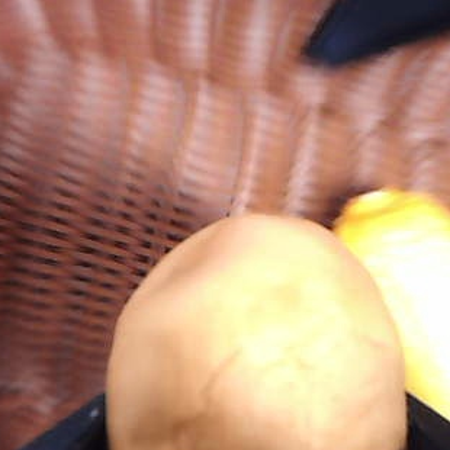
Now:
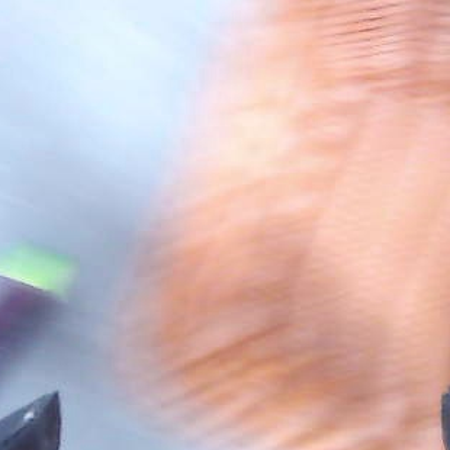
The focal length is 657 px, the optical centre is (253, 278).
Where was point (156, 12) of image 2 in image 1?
out of view
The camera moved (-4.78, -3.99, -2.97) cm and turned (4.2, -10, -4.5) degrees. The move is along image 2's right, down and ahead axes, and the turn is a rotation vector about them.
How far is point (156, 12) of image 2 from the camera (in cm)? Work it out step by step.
In image 1: out of view, so can't triangulate
Depth ≈ 52.7 cm
